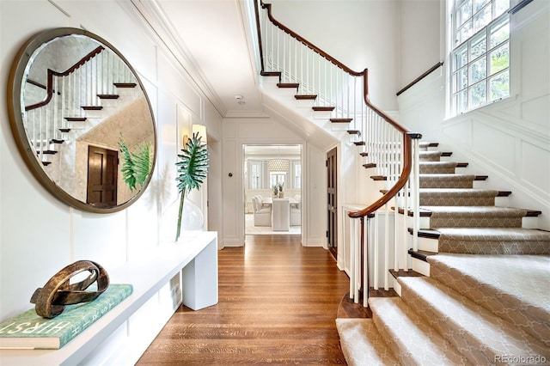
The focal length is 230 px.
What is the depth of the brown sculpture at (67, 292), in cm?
91.2
